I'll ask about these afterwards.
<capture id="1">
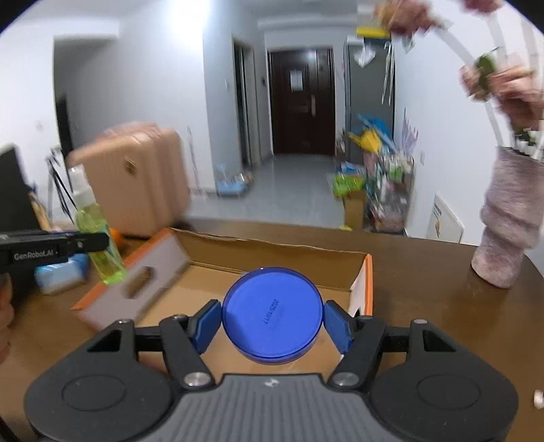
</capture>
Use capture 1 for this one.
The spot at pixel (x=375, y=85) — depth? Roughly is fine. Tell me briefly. Maybe 2.2 metres.
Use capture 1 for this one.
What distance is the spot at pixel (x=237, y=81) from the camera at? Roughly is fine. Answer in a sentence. The depth is 3.0 metres.
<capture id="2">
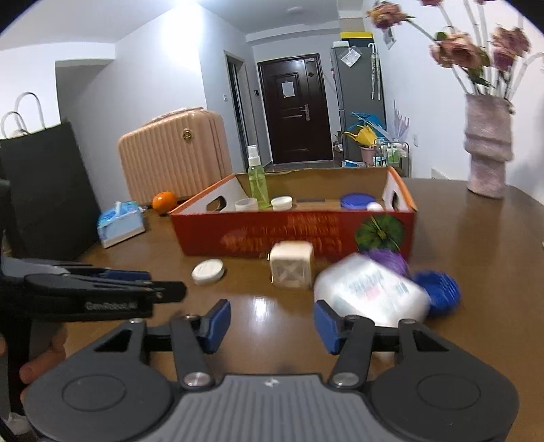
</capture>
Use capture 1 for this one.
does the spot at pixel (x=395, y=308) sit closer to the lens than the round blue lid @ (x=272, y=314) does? no
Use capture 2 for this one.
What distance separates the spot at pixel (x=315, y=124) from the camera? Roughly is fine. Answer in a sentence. I'd say 4.3 metres.
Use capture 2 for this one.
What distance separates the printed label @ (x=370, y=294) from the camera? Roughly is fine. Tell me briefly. Close to 0.2 metres.
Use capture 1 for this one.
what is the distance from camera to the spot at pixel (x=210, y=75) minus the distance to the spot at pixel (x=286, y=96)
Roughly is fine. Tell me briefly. Just about -1.7 metres.
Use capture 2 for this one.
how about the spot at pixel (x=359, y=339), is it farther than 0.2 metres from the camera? no
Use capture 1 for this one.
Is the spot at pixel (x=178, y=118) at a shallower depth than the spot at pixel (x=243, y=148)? yes
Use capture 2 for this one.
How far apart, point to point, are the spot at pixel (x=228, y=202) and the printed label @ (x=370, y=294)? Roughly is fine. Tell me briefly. About 0.4 metres.
